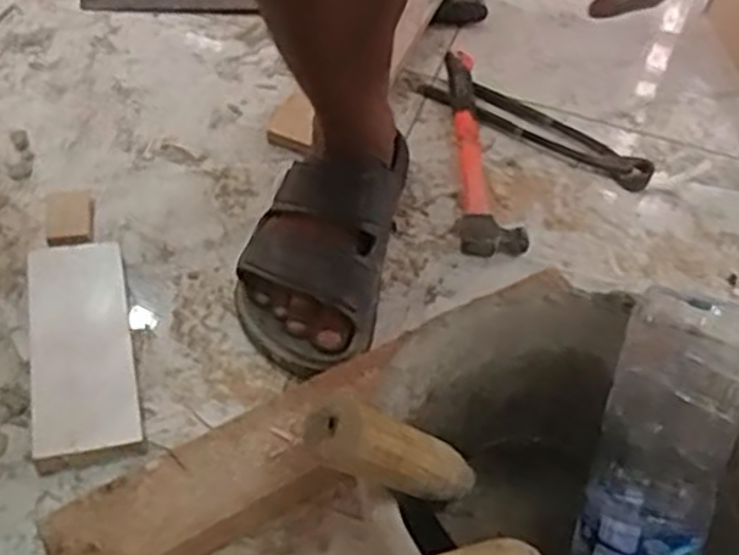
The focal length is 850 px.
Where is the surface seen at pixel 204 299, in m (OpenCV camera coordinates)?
(-0.132, 0.018, 0.673)

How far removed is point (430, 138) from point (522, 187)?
10.3 cm

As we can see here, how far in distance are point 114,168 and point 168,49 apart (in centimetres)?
19.4

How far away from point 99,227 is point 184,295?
0.100 metres

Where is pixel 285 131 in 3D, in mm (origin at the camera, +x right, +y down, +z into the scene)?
(-80, -136, 797)

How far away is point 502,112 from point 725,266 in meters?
0.250

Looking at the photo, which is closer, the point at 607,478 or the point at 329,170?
the point at 607,478

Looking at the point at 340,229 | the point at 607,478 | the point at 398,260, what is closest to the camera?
the point at 607,478

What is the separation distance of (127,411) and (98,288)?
0.391 ft

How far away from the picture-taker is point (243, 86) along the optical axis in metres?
0.859

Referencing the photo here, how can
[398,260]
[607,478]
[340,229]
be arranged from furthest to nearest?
[398,260]
[340,229]
[607,478]

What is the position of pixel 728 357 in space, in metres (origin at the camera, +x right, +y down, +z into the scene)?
(0.181, 0.041, 0.438)

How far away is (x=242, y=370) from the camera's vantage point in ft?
2.081

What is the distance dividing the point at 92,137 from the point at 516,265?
1.320 ft

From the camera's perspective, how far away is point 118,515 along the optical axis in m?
0.507

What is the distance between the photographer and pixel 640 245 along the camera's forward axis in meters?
0.756

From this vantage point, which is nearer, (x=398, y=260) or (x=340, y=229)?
(x=340, y=229)

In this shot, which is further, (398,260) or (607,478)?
(398,260)

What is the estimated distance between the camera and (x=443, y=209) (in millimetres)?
768

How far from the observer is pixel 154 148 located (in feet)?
2.570

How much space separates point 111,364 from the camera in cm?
60.4

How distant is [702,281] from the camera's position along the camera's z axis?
29.29 inches

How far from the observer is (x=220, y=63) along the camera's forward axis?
0.881m
